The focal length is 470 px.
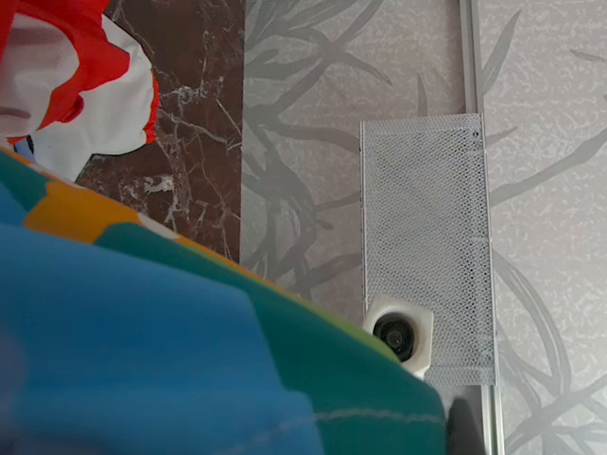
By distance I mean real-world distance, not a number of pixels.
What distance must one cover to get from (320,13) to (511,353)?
61.8 centimetres

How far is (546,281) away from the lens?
0.68m

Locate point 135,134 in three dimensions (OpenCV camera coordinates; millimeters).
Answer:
(-156, -89, 519)

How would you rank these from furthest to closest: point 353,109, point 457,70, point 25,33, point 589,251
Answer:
point 353,109 → point 457,70 → point 589,251 → point 25,33

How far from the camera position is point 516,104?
2.292 feet

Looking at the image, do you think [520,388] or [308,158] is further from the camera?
[308,158]

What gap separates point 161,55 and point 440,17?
43.4 centimetres

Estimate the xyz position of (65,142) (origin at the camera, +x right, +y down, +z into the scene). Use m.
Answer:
(-0.182, -0.068, 0.443)

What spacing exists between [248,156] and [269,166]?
0.04 m

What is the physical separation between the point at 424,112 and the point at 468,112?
0.260 ft

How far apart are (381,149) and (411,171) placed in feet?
0.19

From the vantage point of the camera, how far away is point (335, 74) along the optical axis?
0.81 meters

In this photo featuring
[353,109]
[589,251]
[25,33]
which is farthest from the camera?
[353,109]

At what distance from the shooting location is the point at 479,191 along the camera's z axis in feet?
2.21

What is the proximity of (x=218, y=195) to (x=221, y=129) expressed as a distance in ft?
0.29

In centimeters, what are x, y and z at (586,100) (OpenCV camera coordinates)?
(45.0, -18.8, 65.9)

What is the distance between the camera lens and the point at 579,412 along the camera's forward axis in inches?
26.16

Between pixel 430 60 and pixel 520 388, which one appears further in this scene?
pixel 430 60

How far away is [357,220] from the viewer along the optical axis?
0.79 metres

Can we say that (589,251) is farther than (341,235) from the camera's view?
No

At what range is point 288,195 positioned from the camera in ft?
2.72

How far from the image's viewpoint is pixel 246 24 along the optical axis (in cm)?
85.5

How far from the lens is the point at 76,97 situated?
39.2cm
